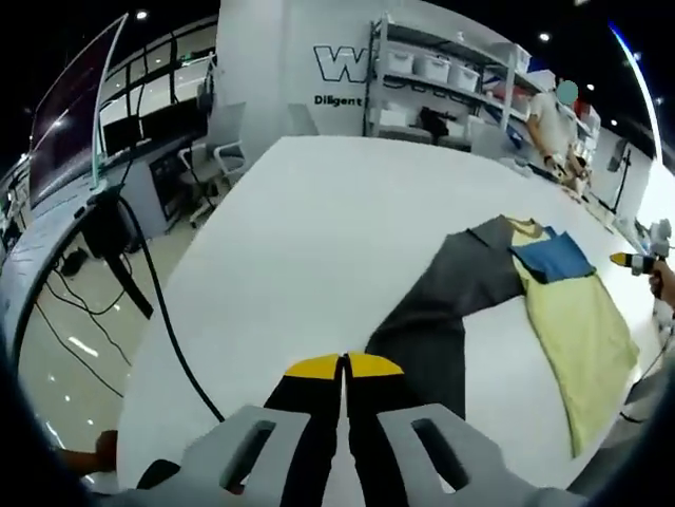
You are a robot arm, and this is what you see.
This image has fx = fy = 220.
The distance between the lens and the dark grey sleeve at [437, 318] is 0.19m.
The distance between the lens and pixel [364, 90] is 2.03m.
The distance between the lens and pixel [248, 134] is 1.93m.
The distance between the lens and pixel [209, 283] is 0.22m.
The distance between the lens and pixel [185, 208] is 1.71m.
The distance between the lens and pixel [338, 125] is 2.25m.
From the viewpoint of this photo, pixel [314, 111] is 2.12m away.
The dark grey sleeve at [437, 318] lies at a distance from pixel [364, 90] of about 2.64m.
